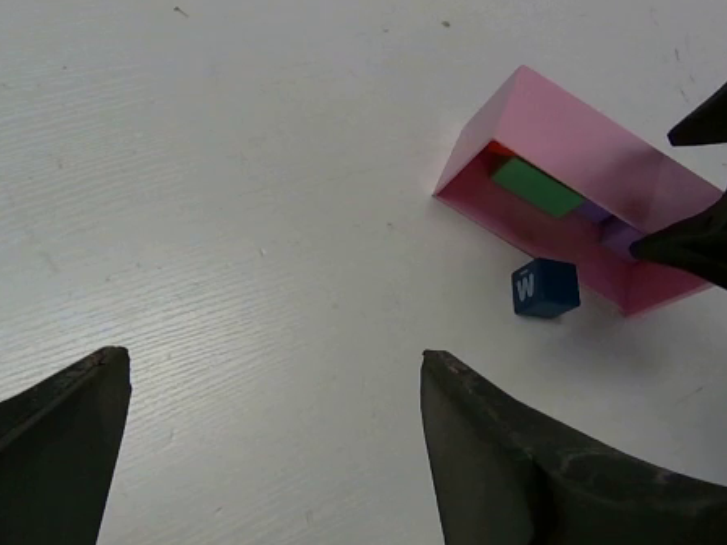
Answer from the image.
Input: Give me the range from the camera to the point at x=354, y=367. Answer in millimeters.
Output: 376mm
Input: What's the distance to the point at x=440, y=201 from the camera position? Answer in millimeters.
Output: 443mm
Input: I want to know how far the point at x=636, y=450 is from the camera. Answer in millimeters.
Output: 433mm
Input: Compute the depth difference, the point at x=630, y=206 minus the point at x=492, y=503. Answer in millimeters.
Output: 308mm
